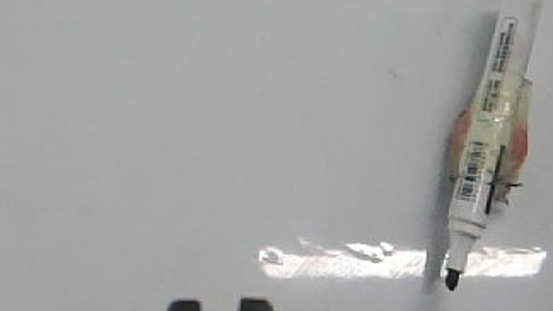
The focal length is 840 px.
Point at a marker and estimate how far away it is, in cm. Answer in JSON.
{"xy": [488, 142], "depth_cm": 32.5}
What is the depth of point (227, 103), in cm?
35.3
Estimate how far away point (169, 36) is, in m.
0.36
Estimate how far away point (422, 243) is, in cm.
33.6
